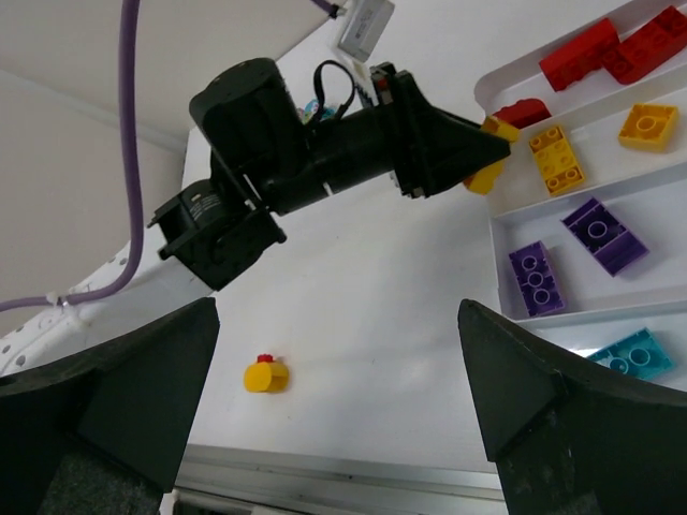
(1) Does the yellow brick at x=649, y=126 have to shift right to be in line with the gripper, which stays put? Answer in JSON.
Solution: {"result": false}
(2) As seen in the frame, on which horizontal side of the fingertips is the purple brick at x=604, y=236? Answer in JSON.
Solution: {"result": "right"}
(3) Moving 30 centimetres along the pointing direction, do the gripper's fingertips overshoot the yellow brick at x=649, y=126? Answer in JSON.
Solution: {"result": true}
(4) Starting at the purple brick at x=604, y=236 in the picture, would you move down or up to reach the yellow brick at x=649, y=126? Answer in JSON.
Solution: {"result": "up"}
